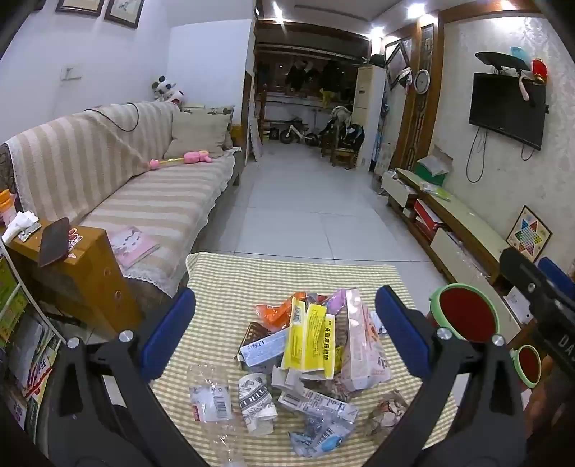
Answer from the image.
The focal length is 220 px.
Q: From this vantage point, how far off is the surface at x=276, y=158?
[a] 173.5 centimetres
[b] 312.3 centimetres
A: b
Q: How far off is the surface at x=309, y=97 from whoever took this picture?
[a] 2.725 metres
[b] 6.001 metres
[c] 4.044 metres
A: c
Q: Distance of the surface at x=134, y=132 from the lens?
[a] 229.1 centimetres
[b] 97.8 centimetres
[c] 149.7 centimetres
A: b
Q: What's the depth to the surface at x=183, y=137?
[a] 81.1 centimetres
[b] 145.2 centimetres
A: b
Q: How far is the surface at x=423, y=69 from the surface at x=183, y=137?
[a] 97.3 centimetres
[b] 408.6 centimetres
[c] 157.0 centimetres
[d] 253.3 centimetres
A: d
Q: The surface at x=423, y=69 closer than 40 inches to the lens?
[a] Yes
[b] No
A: b
